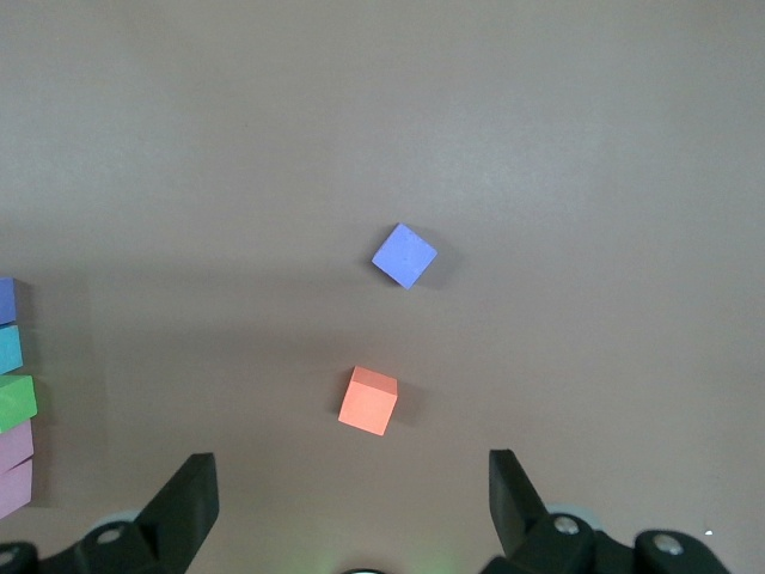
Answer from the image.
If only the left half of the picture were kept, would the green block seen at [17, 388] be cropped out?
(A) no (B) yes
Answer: A
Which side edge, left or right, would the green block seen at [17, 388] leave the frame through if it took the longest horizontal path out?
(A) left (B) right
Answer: B
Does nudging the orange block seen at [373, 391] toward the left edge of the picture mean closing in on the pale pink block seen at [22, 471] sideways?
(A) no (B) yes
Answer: B
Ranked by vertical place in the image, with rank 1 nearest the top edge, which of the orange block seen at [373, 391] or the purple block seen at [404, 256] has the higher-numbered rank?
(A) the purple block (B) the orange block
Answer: B
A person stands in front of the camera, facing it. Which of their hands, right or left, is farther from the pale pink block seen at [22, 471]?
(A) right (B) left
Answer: B
